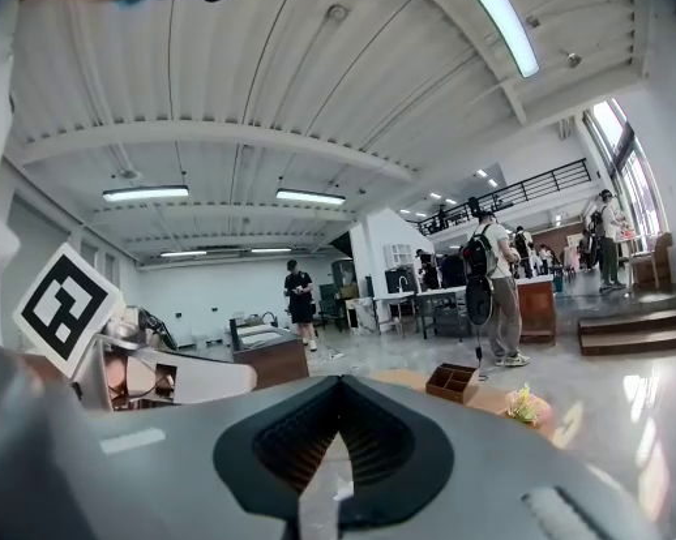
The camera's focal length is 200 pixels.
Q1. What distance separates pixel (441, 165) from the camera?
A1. 259.3cm.

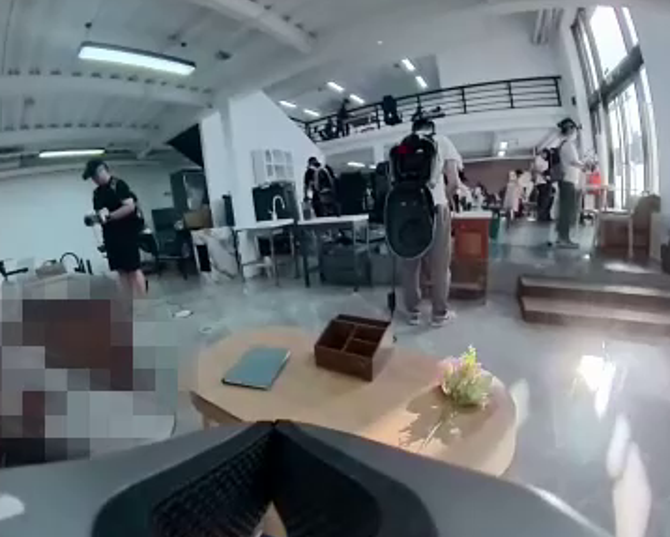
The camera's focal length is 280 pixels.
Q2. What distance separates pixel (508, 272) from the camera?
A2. 257.6cm.

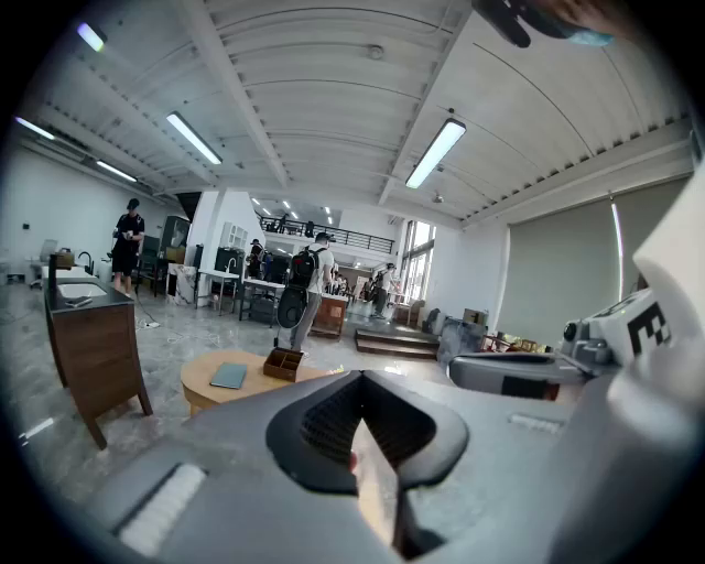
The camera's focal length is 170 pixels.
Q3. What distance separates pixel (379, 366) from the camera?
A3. 209.9cm.

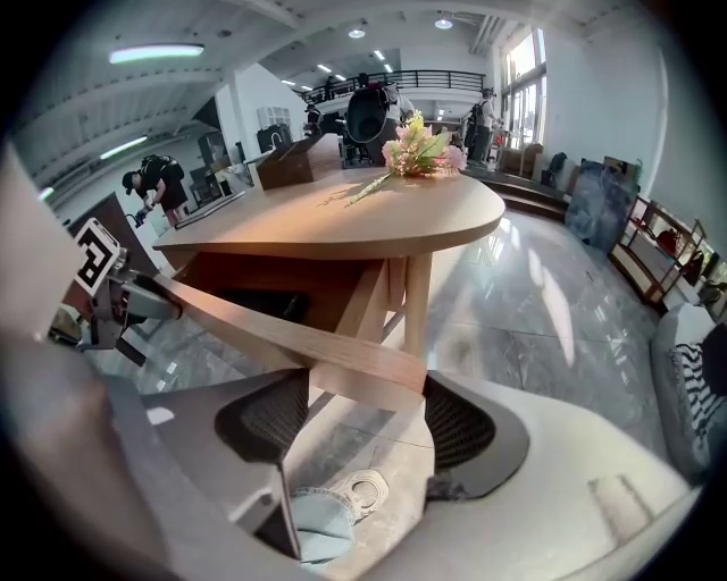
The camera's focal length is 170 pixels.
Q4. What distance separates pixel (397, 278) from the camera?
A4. 18.6cm.

